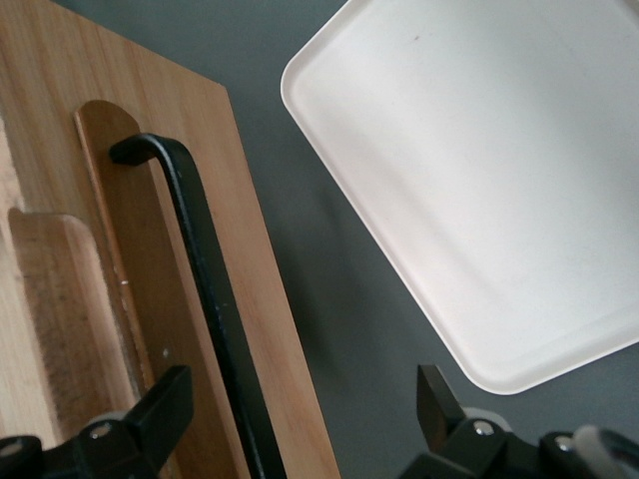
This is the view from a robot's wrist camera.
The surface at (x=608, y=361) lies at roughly 31 centimetres from the camera.
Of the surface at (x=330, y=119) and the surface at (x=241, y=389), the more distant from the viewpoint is the surface at (x=330, y=119).
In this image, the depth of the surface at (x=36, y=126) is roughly 12 centimetres.
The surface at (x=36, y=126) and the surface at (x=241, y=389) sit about 11 centimetres from each other.
